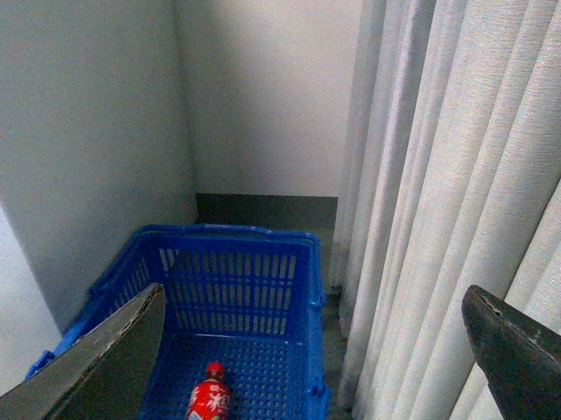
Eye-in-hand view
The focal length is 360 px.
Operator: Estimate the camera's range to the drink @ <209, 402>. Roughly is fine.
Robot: Looks like 56 centimeters.
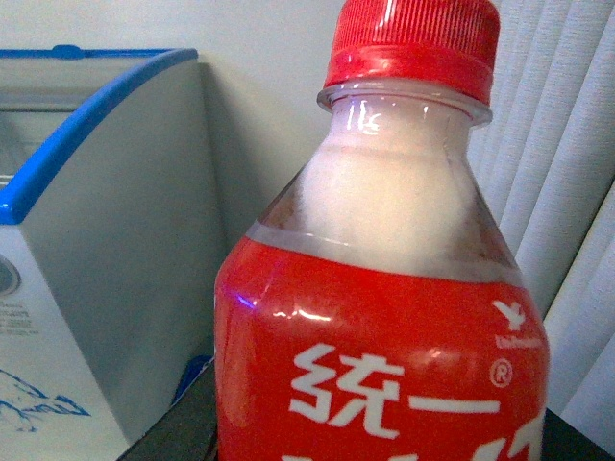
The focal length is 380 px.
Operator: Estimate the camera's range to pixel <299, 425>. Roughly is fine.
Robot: Looks like 6 centimeters.
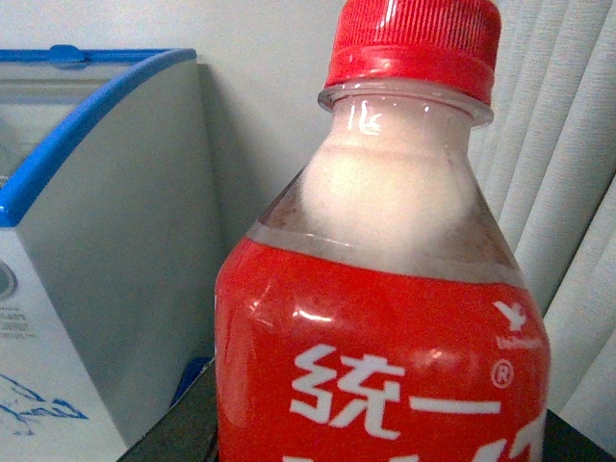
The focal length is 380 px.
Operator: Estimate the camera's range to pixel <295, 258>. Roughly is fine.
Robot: Looks like 7 centimeters.
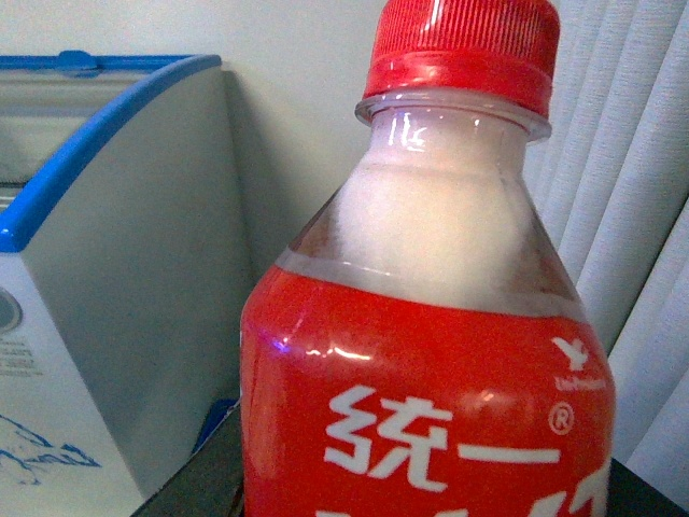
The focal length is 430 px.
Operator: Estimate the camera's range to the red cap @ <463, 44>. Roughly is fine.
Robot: Looks like 6 centimeters.
